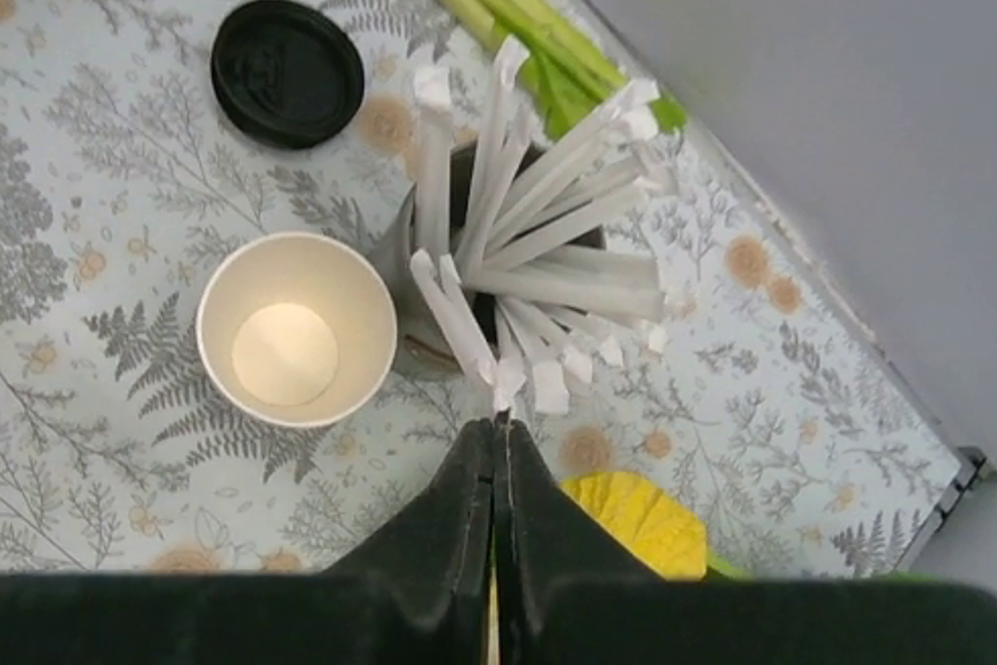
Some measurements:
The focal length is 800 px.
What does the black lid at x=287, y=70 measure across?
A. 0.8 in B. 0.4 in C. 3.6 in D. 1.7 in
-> C. 3.6 in
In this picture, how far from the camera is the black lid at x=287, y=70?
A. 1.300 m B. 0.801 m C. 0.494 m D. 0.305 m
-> C. 0.494 m
